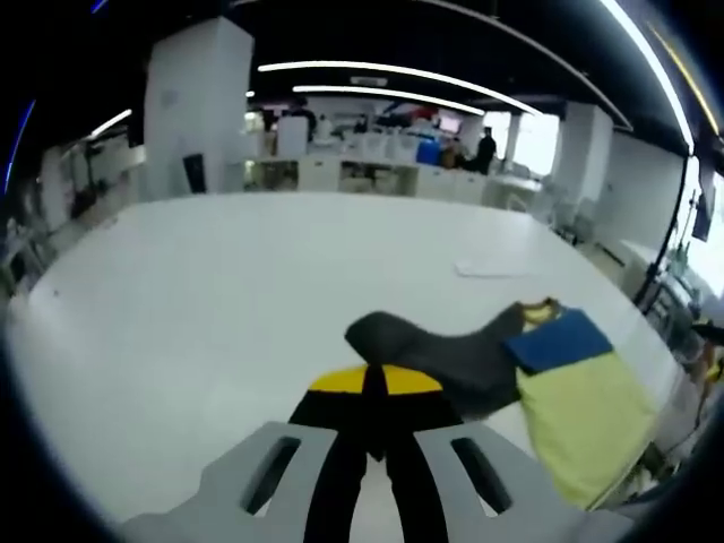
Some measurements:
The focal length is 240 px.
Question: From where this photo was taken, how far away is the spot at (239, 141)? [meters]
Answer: 1.93

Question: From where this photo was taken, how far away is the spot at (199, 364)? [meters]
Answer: 0.26

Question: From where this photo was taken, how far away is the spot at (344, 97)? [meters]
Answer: 5.39

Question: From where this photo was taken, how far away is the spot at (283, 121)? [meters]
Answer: 1.89

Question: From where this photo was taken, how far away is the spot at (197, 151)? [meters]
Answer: 1.77

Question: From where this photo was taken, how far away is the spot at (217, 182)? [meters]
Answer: 2.09

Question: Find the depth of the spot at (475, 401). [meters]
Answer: 0.26

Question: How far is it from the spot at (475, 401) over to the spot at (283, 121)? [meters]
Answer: 2.46

